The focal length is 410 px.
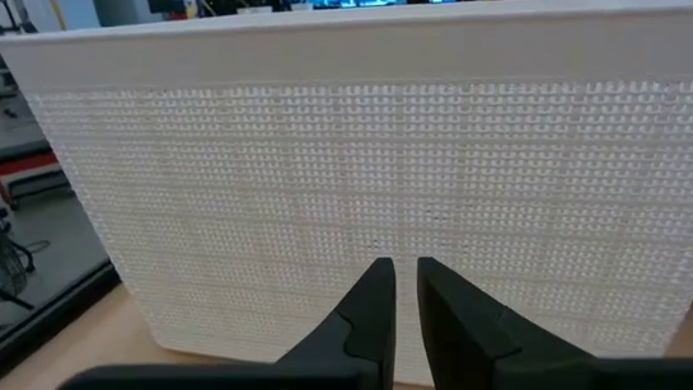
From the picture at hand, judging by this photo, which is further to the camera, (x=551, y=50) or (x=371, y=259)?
(x=371, y=259)

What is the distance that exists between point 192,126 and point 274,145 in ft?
0.134

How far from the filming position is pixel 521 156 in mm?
165

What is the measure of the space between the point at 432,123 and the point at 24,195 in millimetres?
2977

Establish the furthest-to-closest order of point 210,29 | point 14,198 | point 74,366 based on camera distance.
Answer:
1. point 14,198
2. point 74,366
3. point 210,29

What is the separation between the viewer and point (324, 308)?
0.237 meters

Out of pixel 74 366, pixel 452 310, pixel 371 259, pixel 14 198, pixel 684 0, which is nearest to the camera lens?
pixel 452 310

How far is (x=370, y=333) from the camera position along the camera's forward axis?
65mm

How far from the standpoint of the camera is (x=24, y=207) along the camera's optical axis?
7.943 feet

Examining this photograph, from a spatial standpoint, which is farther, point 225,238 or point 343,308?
point 225,238

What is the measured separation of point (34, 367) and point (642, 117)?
38.1 cm

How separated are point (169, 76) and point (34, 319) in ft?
0.783

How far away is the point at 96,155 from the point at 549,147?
0.223 metres

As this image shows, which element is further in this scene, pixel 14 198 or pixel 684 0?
pixel 14 198

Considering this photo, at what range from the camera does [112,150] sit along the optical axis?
21.8cm

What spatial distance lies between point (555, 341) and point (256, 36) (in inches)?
6.02

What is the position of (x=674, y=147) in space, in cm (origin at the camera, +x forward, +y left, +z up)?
(14.9, -12.4, 1.8)

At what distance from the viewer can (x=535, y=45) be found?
5.67 inches

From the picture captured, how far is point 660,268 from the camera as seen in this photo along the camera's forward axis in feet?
0.571

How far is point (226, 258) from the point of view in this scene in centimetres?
23.7

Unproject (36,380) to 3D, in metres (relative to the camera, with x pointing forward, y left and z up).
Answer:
(0.278, 0.206, -0.123)

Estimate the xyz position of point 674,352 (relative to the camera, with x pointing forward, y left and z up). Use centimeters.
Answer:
(26.3, -22.0, -10.6)

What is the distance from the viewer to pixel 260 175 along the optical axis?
0.202m
